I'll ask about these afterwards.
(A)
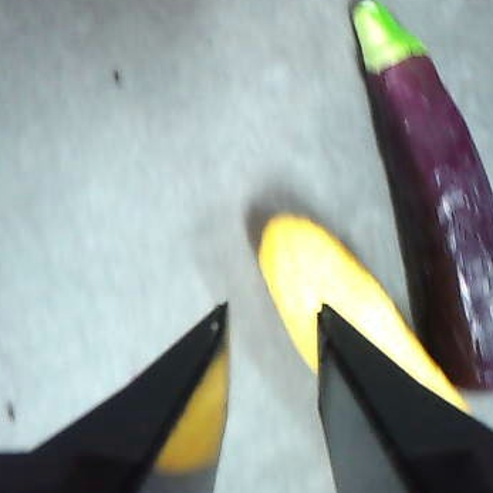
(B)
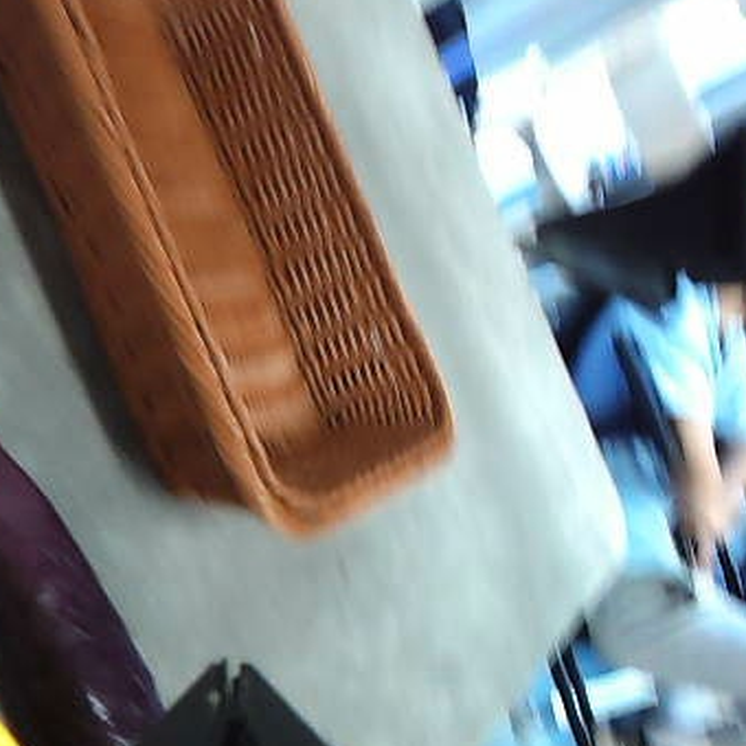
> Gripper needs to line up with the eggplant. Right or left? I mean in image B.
Left.
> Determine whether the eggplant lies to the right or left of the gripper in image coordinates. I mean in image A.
Right.
